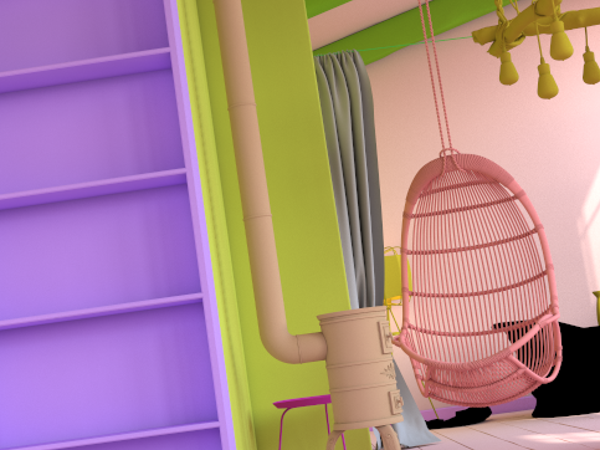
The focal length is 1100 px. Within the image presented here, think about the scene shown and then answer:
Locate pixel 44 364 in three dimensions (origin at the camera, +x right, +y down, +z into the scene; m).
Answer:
(-0.99, 0.54, 4.23)

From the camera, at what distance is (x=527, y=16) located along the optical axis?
18.5 feet

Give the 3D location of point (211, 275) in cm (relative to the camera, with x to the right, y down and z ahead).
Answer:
(-34, 20, 428)

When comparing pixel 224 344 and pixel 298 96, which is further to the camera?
pixel 298 96

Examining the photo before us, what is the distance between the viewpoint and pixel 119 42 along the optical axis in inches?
173

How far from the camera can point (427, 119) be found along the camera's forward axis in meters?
9.69

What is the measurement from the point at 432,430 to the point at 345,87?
2.72m

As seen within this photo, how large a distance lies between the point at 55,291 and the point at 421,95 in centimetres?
597

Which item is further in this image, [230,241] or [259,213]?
[230,241]

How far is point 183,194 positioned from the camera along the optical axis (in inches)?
170

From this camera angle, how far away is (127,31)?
440cm

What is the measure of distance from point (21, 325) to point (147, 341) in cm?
48

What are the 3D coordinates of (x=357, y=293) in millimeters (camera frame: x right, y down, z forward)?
(384, 467, 7511)

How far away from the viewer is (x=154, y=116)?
4.35 m

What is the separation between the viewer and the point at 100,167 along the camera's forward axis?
433cm

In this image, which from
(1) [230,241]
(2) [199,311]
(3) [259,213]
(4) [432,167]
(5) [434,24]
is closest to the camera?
(2) [199,311]

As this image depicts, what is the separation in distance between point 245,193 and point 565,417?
418 centimetres

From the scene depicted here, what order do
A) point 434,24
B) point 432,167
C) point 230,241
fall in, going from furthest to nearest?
point 434,24, point 230,241, point 432,167

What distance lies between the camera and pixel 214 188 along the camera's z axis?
544cm

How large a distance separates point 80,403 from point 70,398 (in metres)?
0.04

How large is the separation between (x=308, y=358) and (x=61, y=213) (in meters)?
1.25

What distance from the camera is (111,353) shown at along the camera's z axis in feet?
13.9

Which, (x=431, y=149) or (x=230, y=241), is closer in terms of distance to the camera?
(x=230, y=241)
